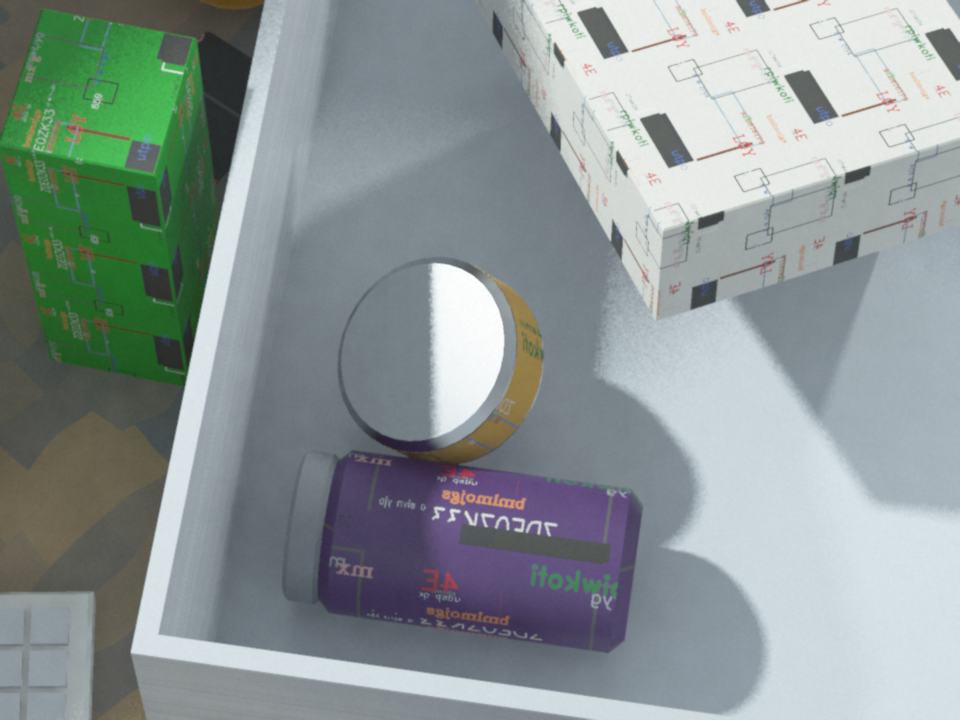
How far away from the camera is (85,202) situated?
1.348 m

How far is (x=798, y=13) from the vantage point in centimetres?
141.8

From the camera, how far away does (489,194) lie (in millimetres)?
1532

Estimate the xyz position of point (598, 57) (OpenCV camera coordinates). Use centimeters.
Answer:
(5.0, -12.6, 140.1)

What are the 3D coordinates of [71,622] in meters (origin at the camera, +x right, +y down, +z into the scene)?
(-0.174, 0.112, 1.427)

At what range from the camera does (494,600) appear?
54.61 inches

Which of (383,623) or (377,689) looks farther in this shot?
(383,623)

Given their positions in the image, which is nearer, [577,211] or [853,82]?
[853,82]

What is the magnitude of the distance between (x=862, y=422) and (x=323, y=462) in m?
0.248

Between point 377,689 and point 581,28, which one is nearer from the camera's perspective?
point 377,689

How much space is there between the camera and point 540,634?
1398 millimetres

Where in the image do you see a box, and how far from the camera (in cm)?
[113,193], 133.5 cm

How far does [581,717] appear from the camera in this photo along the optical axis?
1247mm

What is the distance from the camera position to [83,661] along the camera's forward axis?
1420mm

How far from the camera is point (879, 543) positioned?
145.9 centimetres

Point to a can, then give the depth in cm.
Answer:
(440, 361), 140.7 cm

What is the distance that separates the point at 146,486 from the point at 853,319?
325 mm

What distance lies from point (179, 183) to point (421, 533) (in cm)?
17.5

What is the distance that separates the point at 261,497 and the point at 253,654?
0.215 meters
